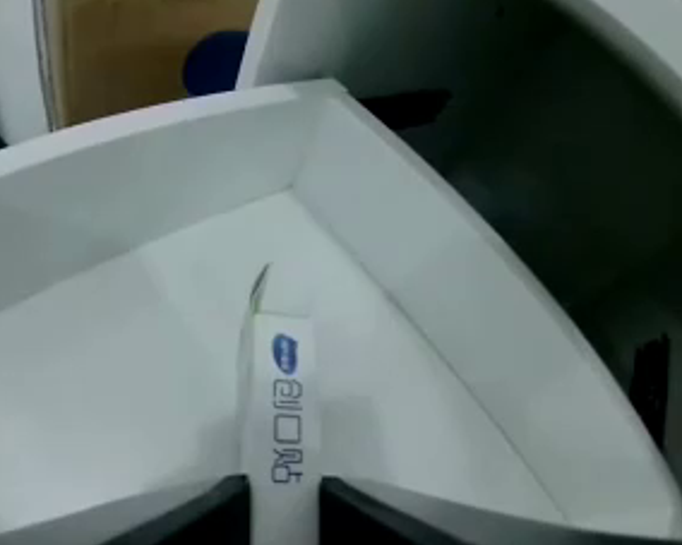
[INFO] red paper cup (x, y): Red paper cup not visible.
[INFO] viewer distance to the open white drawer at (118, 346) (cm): 15.0
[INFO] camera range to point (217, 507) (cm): 7.4
